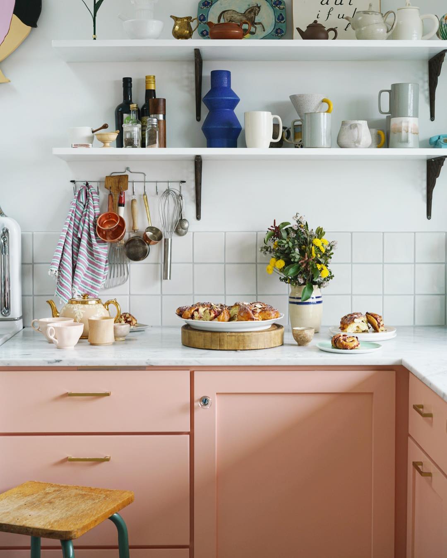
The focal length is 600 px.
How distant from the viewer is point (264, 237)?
251 centimetres

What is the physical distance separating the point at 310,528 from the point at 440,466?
55 cm

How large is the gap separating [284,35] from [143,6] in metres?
0.58

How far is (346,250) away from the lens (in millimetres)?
2523

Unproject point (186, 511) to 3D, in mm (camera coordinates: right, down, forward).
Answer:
(-118, 736, 1910)

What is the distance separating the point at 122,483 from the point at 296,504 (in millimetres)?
553

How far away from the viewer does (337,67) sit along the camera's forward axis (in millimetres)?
2480

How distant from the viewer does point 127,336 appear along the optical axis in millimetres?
2297

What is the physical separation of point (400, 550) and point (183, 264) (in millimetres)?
1320

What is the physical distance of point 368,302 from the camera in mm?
2537

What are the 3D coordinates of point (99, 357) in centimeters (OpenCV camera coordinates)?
(-39, 25, 191)

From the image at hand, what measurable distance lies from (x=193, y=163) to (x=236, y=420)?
1104mm

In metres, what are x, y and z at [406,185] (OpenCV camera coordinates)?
(0.76, -0.39, 2.51)

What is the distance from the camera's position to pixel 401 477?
1.90 metres

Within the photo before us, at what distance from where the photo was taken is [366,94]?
249 cm

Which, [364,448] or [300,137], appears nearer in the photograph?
[364,448]

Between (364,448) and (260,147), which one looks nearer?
(364,448)

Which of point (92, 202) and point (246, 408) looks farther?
point (92, 202)

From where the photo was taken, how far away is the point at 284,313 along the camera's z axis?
2.51 meters

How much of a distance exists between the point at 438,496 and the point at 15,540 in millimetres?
1296

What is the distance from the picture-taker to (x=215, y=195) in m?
2.51
